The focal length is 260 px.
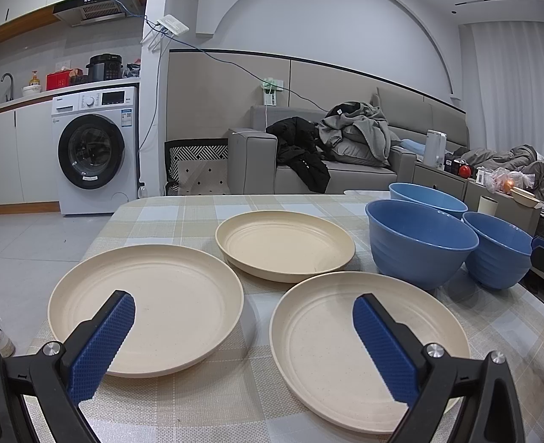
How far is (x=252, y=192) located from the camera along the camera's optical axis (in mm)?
1994

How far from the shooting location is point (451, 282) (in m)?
0.393

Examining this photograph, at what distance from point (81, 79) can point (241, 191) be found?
1931 mm

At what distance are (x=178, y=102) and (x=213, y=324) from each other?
266.8cm

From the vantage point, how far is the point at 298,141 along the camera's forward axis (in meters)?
2.128

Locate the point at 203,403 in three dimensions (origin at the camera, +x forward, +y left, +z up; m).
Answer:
(0.182, 0.054, -0.159)

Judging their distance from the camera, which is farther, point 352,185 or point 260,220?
point 352,185

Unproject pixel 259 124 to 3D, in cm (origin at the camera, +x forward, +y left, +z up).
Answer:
(259.8, 11.8, 100.7)

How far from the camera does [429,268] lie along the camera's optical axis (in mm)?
310

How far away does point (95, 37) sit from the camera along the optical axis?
1.803m

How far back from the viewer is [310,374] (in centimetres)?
22.3

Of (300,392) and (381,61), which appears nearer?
(300,392)

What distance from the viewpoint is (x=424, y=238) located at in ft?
1.422

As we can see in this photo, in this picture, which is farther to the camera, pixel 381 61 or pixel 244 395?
pixel 381 61

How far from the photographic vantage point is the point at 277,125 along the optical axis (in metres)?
2.020

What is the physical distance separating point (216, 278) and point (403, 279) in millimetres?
273

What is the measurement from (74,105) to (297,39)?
93.27 inches
